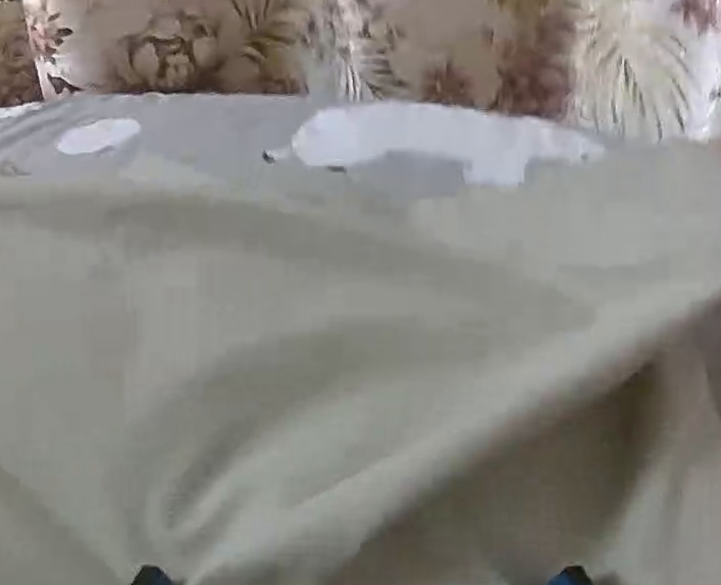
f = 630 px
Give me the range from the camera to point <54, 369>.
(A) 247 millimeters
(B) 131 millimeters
B
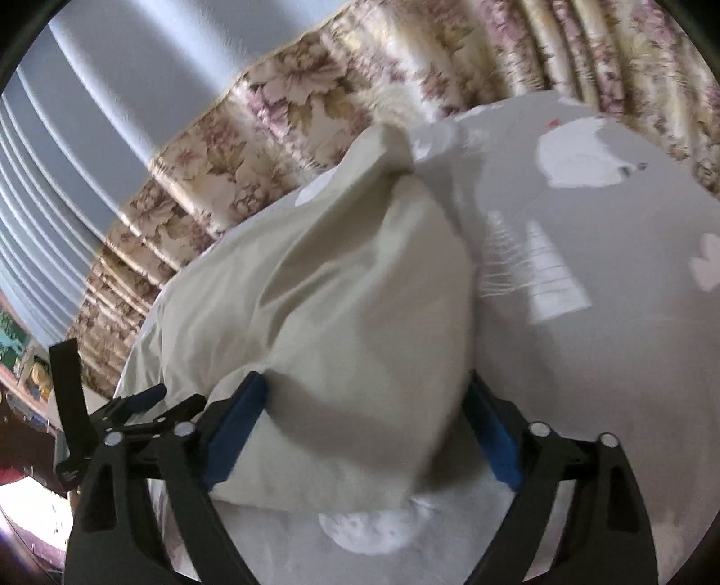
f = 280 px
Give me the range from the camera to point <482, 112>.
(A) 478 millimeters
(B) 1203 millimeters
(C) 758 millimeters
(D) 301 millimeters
D
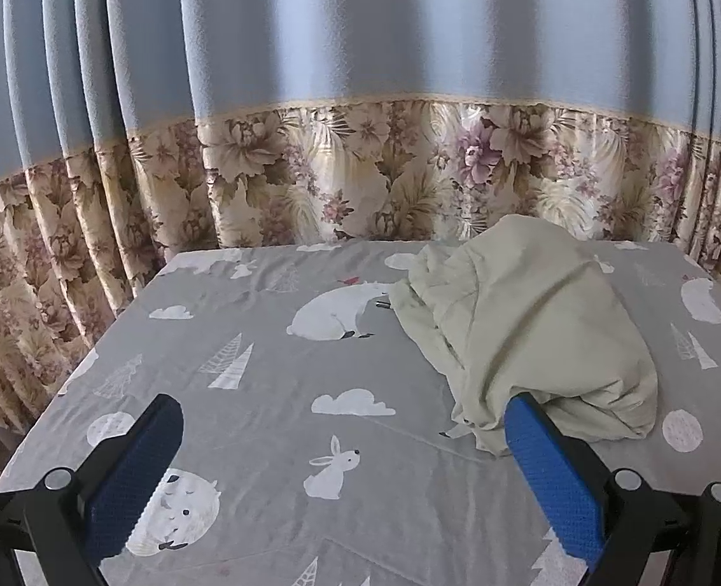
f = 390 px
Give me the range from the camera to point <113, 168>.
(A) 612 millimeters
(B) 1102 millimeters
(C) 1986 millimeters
A
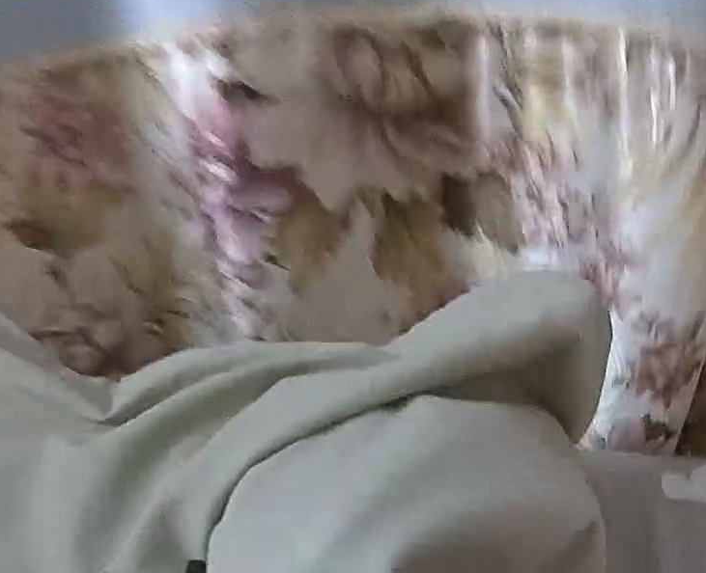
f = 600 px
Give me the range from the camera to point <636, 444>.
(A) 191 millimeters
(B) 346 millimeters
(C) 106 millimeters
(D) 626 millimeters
B
